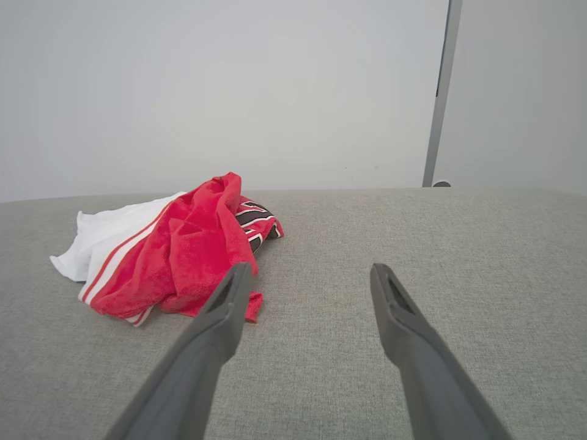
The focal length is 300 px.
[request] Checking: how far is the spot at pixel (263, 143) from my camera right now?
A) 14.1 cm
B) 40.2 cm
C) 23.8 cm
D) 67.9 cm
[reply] D
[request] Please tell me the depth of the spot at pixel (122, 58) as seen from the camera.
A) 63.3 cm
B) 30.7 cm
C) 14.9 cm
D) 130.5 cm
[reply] A
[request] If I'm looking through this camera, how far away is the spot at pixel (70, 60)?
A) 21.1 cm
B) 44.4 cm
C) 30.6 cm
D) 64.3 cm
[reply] D
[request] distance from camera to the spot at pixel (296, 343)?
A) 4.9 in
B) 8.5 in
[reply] B
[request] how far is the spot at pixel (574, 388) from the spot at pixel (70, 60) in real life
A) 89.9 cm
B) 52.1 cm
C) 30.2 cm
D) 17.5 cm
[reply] A
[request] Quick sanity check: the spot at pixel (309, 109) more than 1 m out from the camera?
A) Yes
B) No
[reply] B
